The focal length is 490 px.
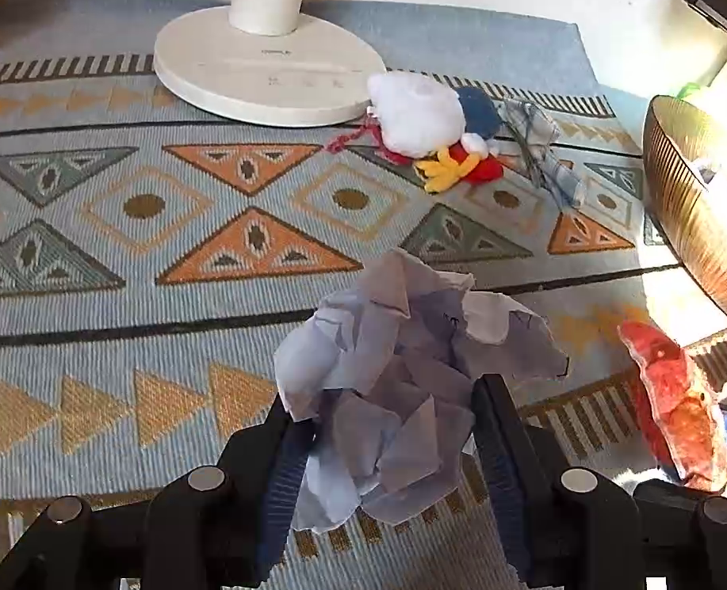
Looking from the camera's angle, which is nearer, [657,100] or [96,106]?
[96,106]

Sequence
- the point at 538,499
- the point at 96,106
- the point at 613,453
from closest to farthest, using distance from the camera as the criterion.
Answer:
the point at 538,499
the point at 613,453
the point at 96,106

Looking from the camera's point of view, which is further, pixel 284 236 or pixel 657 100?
pixel 657 100

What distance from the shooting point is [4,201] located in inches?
6.79

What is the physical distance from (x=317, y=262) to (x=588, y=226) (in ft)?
0.598

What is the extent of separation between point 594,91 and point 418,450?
0.470m

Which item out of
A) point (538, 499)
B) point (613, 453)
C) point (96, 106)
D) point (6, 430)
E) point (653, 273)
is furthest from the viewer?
point (653, 273)

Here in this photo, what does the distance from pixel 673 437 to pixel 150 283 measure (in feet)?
0.679

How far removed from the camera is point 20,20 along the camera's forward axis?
254 millimetres

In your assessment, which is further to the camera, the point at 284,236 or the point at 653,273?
the point at 653,273

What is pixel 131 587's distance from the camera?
0.111m

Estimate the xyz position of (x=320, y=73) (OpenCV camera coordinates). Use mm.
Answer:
(-27, -135, 275)

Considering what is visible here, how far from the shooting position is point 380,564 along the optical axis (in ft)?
0.440

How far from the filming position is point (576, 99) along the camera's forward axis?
42.2 centimetres

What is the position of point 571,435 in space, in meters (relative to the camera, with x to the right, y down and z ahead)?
(0.084, 0.059, 0.182)

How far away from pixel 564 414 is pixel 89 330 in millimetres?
188

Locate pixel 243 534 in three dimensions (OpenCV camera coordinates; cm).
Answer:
(-2.0, 3.9, 7.0)

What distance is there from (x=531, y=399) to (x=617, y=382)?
0.055 m

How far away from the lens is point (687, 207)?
0.238 m

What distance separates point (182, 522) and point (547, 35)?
1.671ft

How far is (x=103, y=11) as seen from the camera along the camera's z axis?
0.928 feet

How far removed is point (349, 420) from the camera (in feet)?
0.321

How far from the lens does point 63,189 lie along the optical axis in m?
0.187
